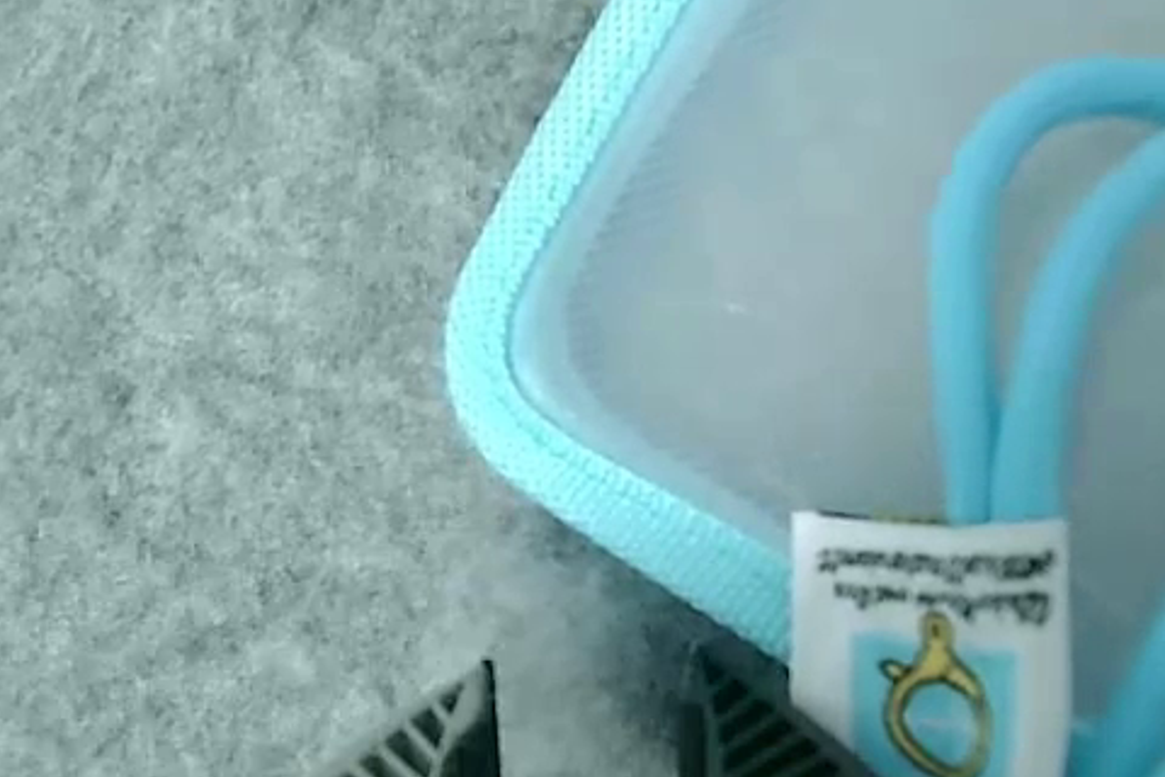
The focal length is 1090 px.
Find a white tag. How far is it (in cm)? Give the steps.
Pixel: (928, 627)
Edges: (793, 681), (1069, 688)
Apparent size = √((1069 - 793)² + (688 - 681)²) = 276 px
Actual size ≈ 2.5 cm
Depth = focal length · actual size / apparent size = 1090 · 2.5 / 276 = 9.9 cm
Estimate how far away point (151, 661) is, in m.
0.18
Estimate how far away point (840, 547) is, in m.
0.10
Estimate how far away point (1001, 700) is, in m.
0.10
